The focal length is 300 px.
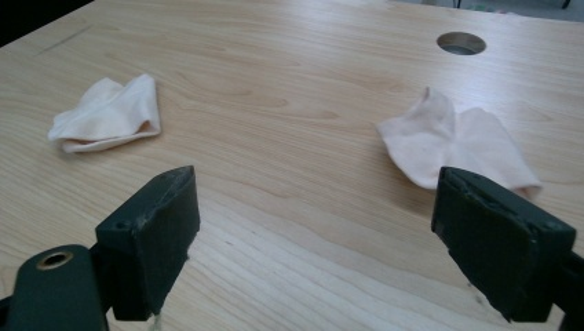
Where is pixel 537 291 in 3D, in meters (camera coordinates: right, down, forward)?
(0.051, 0.026, 0.062)

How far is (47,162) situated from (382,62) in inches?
12.96

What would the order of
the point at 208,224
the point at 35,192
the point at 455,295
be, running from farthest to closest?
the point at 35,192 → the point at 208,224 → the point at 455,295

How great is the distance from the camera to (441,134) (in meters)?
0.213

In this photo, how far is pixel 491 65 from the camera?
0.297m

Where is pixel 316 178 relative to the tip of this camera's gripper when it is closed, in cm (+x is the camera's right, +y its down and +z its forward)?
(1.0, 0.4, 11.2)

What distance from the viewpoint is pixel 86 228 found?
0.697ft

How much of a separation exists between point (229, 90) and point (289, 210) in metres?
0.156

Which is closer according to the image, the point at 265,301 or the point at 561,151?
the point at 265,301

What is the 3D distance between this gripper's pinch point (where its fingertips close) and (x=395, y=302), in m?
0.101

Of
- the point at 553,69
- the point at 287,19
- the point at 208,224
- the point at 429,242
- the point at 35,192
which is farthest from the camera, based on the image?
the point at 287,19

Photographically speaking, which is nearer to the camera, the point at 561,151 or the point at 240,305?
the point at 240,305

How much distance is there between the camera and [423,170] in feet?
0.632

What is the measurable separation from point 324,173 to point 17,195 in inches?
9.63

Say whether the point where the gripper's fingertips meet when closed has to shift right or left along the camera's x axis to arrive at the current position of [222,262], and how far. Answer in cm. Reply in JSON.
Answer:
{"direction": "left", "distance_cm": 5.2}

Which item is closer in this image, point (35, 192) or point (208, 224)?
point (208, 224)

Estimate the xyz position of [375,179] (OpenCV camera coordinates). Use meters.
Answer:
(0.061, 0.011, 0.219)

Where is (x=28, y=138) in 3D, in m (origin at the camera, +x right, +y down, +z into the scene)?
(-0.248, -0.025, 0.280)

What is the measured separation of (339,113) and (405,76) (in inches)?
3.39

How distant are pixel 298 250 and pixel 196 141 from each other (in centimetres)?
13.4

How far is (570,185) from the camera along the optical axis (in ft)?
0.671

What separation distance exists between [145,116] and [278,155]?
0.431 feet

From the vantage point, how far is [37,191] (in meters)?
0.238

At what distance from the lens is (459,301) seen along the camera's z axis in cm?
16.4

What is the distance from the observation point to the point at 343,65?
31.6cm

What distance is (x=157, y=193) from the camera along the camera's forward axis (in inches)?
2.99

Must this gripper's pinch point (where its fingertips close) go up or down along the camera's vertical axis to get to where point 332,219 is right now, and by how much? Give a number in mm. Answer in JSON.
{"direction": "down", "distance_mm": 30}
